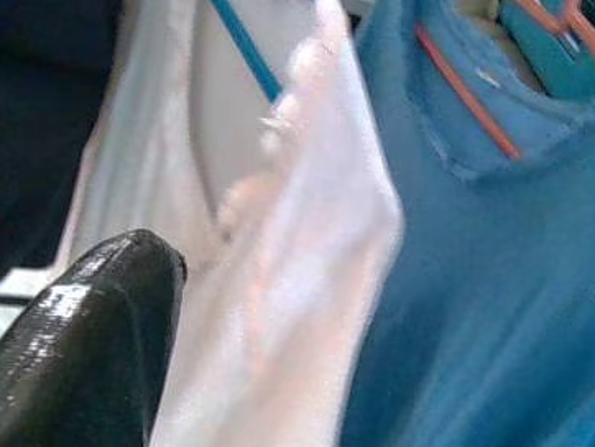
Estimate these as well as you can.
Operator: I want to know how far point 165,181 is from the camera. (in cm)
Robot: 48.4 centimetres
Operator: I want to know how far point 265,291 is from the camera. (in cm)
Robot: 31.2 centimetres
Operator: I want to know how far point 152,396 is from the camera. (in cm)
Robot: 9.1 centimetres
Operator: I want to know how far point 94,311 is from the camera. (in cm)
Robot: 7.5 centimetres
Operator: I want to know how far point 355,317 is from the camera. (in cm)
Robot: 28.1 centimetres
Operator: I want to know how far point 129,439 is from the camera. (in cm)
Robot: 8.3 centimetres
